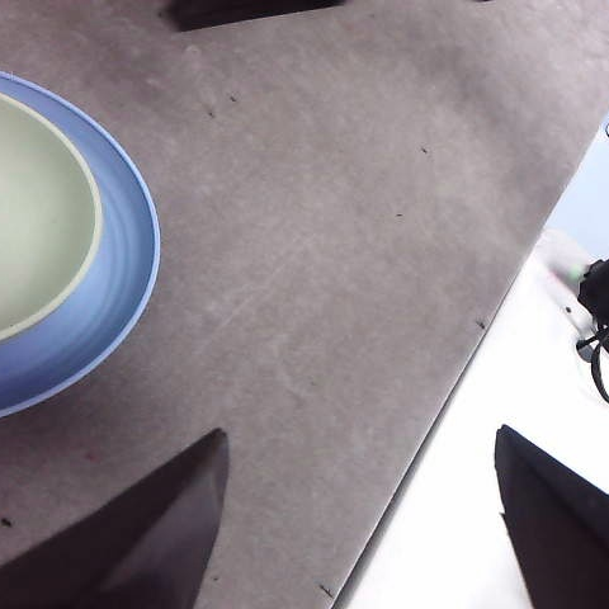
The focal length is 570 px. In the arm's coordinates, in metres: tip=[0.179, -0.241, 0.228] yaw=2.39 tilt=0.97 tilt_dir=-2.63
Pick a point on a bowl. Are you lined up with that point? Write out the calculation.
Bowl: at (26, 212)
Going straight down, the gripper lands at: (200, 565)
Offset right in the picture ≈ -0.111 m
Offset up in the picture ≈ 0.142 m
Picture right, in the arm's axes = (cos(yaw), sin(yaw)) = (cos(2.39), sin(2.39)) = (-0.731, 0.683)
Picture up, in the arm's axes = (-sin(yaw), cos(yaw)) = (-0.683, -0.731)
Move = offset right * picture right + offset up * picture up = -0.111 * (-0.731, 0.683) + 0.142 * (-0.683, -0.731) = (-0.016, -0.180) m
Target = tip + move = (0.179, -0.241) + (-0.016, -0.180) = (0.163, -0.421) m
Length of the move = sqrt((-0.016)^2 + (-0.180)^2) = 0.181 m
Lined up (within 0.02 m)? 0.181 >= 0.02, so no
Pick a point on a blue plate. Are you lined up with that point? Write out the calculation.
Blue plate: at (0, 379)
Going straight down, the gripper lands at: (200, 565)
Offset right in the picture ≈ -0.098 m
Offset up in the picture ≈ 0.059 m
Picture right, in the arm's axes = (cos(yaw), sin(yaw)) = (cos(2.39), sin(2.39)) = (-0.731, 0.683)
Picture up, in the arm's axes = (-sin(yaw), cos(yaw)) = (-0.683, -0.731)
Move = offset right * picture right + offset up * picture up = -0.098 * (-0.731, 0.683) + 0.059 * (-0.683, -0.731) = (0.031, -0.110) m
Target = tip + move = (0.179, -0.241) + (0.031, -0.110) = (0.210, -0.351) m
Length of the move = sqrt(0.031^2 + (-0.110)^2) = 0.114 m
Lined up (within 0.02 m)? 0.114 >= 0.02, so no
